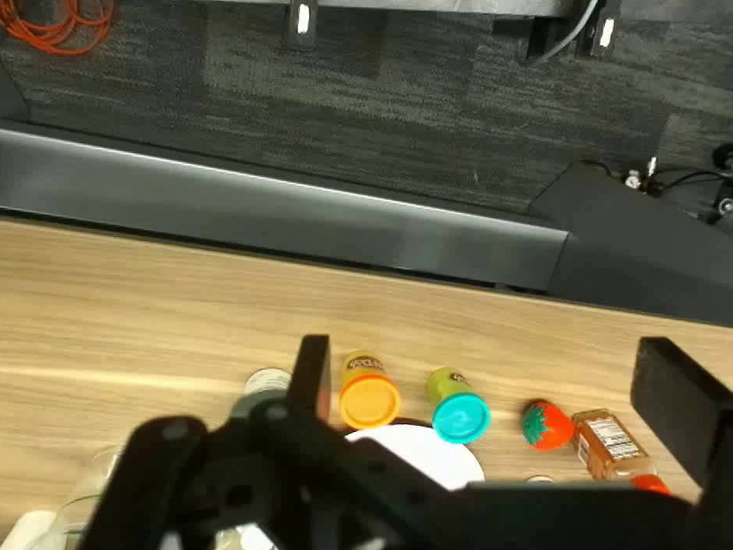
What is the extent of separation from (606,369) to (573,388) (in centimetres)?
3.6

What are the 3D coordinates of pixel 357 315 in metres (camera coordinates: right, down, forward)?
(-0.008, 0.035, 0.492)

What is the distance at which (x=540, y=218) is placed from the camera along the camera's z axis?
1.392 meters

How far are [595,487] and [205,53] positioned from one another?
149.2 centimetres

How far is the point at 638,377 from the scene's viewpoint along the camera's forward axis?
0.156 metres

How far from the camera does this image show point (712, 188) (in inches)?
60.72

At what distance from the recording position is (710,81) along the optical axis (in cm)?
157.7

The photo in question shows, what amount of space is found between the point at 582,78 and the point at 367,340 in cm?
132.5

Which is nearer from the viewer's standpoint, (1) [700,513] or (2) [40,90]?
(1) [700,513]

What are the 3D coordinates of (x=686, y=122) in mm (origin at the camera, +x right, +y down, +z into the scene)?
(912, -436, 1614)

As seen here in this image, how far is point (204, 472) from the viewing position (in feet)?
0.344

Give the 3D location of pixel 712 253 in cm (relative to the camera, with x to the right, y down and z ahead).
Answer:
(57.5, -3.5, 93.8)

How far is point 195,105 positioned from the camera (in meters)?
1.446

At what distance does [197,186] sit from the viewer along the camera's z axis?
1.193 m

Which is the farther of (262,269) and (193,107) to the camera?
(193,107)

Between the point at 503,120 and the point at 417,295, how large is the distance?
47.08 inches

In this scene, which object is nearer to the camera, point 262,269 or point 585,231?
point 262,269

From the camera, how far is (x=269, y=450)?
10.6cm

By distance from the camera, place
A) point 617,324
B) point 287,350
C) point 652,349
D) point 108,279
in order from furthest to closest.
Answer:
point 617,324
point 287,350
point 108,279
point 652,349

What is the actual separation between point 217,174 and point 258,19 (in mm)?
456

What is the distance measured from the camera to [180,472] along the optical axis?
96 millimetres

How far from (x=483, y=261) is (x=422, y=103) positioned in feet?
1.596

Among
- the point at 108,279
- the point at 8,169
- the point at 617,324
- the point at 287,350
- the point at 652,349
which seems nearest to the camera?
the point at 652,349
